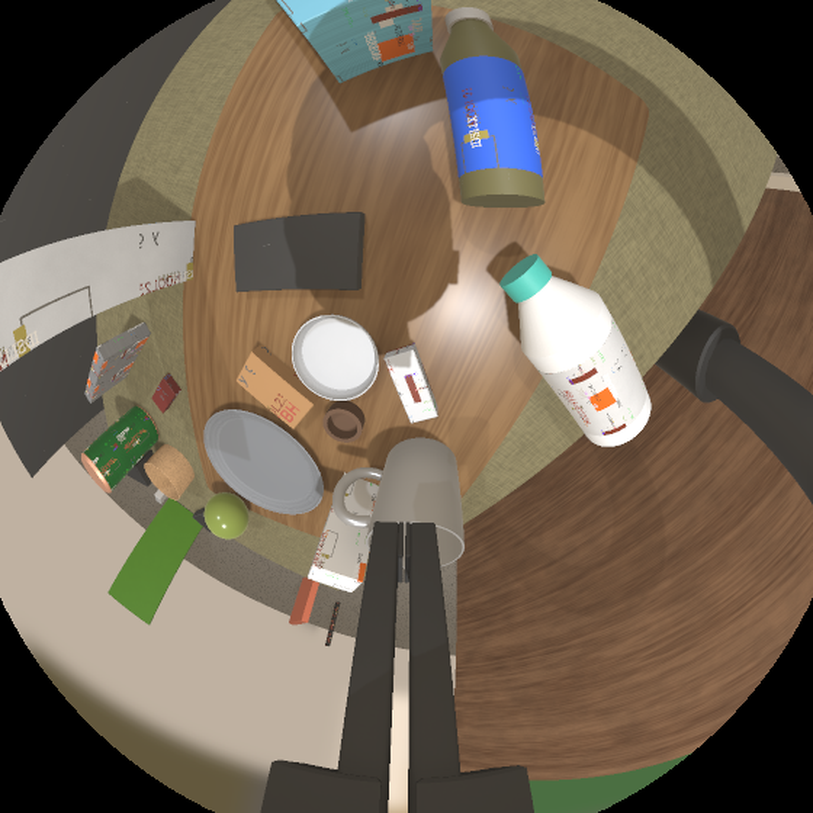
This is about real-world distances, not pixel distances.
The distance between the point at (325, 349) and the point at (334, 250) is 7.7 cm.
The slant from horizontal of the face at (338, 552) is 90°.
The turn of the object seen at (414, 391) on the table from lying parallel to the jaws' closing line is 69°.
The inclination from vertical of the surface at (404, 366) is 90°.
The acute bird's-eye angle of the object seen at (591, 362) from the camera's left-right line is 42°.
